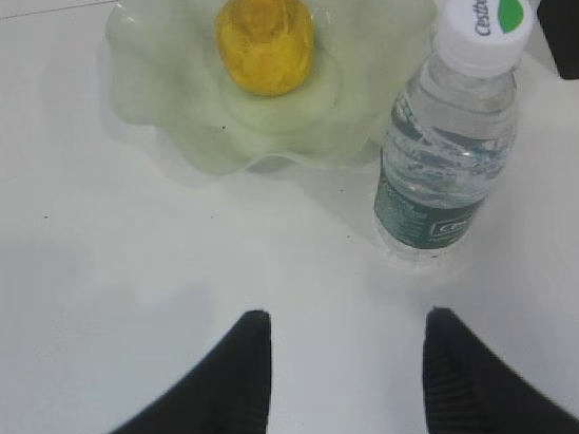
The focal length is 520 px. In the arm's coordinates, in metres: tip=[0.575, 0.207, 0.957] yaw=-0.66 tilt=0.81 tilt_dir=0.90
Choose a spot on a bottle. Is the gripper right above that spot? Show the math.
Bottle: pixel (450, 132)
Spot straight below the gripper: (337, 413)
Error right in the image ≈ 0.044 m
Error up in the image ≈ 0.099 m
Image right, in the arm's axes = (cos(yaw), sin(yaw)) = (cos(-0.66), sin(-0.66)) = (0.790, -0.613)
Image up, in the arm's axes = (-sin(yaw), cos(yaw)) = (0.613, 0.790)
Move = error right * image right + error up * image up = 0.044 * (0.790, -0.613) + 0.099 * (0.613, 0.790) = (0.095, 0.051) m
Goal = tip + move = (0.575, 0.207) + (0.095, 0.051) = (0.670, 0.258) m
Length of the move = sqrt(0.095^2 + 0.051^2) = 0.108 m
Lined up (within 0.02 m)? 0.108 >= 0.02, so no
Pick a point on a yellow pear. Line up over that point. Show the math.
Yellow pear: pixel (264, 23)
Spot straight below the gripper: (337, 413)
Error right in the image ≈ -0.049 m
Error up in the image ≈ 0.219 m
Image right, in the arm's axes = (cos(yaw), sin(yaw)) = (cos(-0.66), sin(-0.66)) = (0.790, -0.613)
Image up, in the arm's axes = (-sin(yaw), cos(yaw)) = (0.613, 0.790)
Move = error right * image right + error up * image up = -0.049 * (0.790, -0.613) + 0.219 * (0.613, 0.790) = (0.096, 0.203) m
Goal = tip + move = (0.575, 0.207) + (0.096, 0.203) = (0.671, 0.410) m
Length of the move = sqrt(0.096^2 + 0.203^2) = 0.225 m
Lined up already (within 0.02 m)? 0.225 >= 0.02, so no
